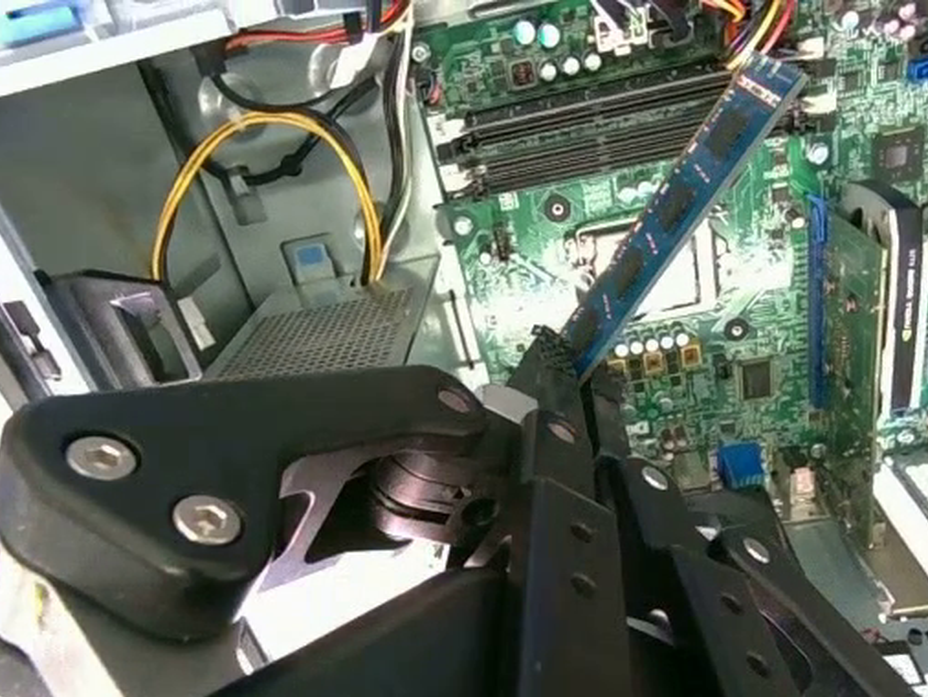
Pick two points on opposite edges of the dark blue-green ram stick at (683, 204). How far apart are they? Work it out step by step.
Real size ≈ 6.9 cm
Edges: (574, 366), (780, 63)
Size in the image = √((780 - 574)² + (366 - 63)²) = 366 px
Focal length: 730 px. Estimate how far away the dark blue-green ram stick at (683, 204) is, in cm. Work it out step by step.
Depth = focal length × real size / size in the image = 730 × 6.9 / 366 = 13.8 cm
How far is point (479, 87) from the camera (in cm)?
29.8
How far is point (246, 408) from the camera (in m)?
0.09
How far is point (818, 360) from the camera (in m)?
0.35
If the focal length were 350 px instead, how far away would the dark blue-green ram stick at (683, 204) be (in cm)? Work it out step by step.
Depth = focal length × real size / size in the image = 350 × 6.9 / 366 = 6.6 cm
